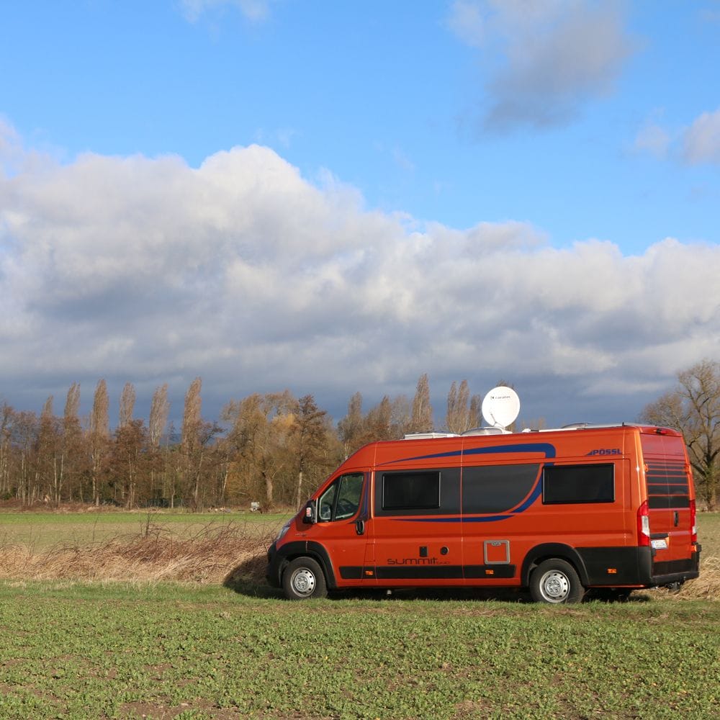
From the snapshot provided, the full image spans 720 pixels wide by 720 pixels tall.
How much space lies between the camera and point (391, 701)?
7.55 metres

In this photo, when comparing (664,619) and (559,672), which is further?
(664,619)

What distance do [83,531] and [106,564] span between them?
2978 cm

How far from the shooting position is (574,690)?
7.65m

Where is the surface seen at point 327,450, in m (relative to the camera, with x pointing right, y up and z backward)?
(-2.87, -7.92, -78.81)

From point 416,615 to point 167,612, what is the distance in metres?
3.35

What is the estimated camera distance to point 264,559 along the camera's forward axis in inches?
728

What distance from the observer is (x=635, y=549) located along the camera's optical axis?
1255cm

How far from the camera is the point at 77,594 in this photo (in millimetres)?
15312

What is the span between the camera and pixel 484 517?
13781 mm

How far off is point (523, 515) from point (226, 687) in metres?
6.52

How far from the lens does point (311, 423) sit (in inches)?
3073

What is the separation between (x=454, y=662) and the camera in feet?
28.3

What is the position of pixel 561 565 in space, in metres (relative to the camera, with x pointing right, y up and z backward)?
(2.93, -2.99, -13.08)

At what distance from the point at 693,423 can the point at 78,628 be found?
7314 cm

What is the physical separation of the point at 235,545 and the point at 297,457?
199ft

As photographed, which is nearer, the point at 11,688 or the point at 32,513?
the point at 11,688

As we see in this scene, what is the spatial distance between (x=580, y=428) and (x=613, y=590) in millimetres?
2459

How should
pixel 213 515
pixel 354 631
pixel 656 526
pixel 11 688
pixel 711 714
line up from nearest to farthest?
pixel 711 714, pixel 11 688, pixel 354 631, pixel 656 526, pixel 213 515

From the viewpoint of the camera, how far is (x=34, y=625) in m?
11.2

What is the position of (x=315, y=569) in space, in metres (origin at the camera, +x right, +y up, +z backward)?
(-0.73, -3.48, -14.91)

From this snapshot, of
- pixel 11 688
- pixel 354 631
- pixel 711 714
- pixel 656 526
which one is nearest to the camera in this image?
pixel 711 714

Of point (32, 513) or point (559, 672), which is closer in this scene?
point (559, 672)
